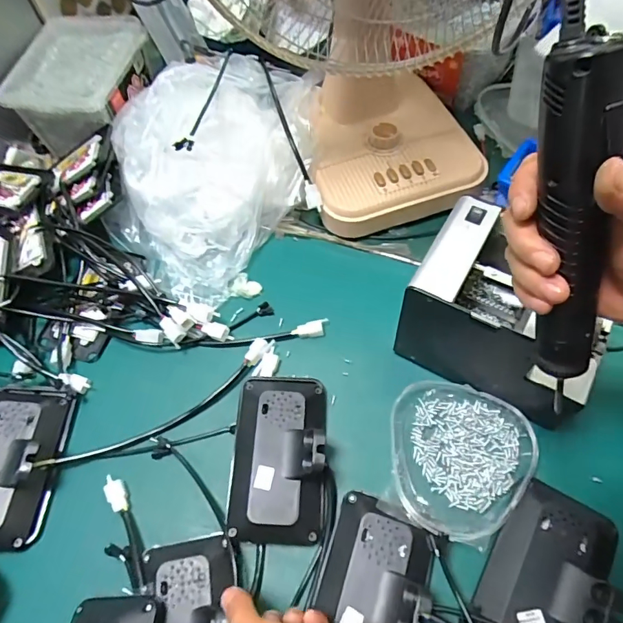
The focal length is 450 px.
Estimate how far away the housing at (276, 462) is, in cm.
44.9
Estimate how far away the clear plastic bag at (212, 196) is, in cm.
61.0
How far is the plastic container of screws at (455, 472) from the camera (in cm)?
44.7
